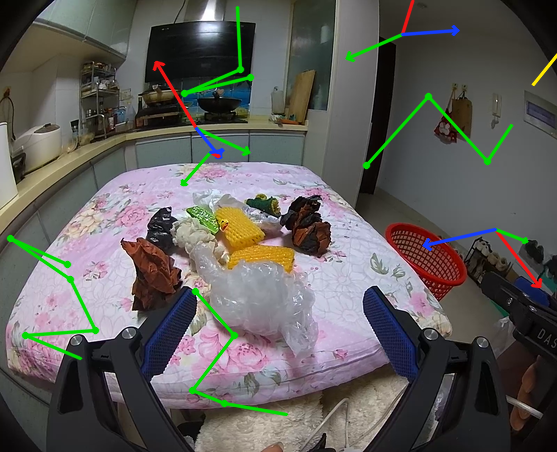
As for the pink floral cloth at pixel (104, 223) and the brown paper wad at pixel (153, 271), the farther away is the pink floral cloth.
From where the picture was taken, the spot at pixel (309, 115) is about 125.4 centimetres away.
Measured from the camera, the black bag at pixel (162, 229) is 27.0 centimetres away.
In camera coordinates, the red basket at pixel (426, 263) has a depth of 43.8 centimetres.
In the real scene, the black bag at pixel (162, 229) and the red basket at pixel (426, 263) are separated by 56.4 centimetres, point to point.
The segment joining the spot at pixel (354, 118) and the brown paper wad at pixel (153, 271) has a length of 129.1 centimetres.
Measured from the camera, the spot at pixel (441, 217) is 171.1 centimetres away.
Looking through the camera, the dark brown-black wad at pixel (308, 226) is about 30.6 centimetres away.
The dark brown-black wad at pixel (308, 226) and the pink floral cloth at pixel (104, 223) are 39.2 centimetres apart.
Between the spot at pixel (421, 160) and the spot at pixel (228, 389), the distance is 245.8 centimetres.
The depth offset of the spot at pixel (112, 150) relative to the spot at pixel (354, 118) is -26.4 centimetres.
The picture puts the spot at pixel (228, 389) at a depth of 14.7 centimetres.
